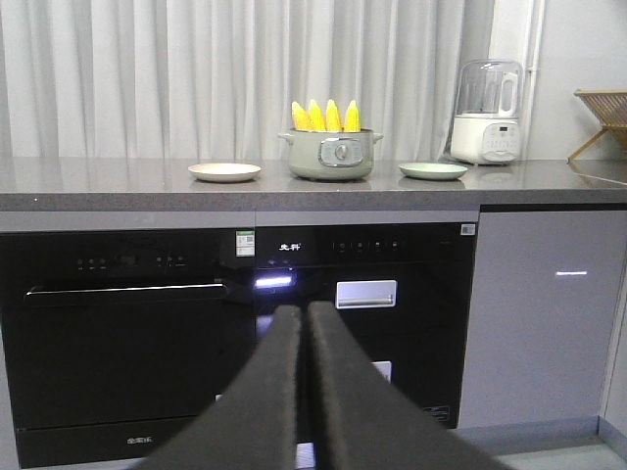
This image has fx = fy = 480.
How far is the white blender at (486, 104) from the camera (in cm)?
167.5
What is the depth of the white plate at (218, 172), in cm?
123.5
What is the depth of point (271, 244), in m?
1.20
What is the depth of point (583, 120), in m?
1.96
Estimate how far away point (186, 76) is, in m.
1.67
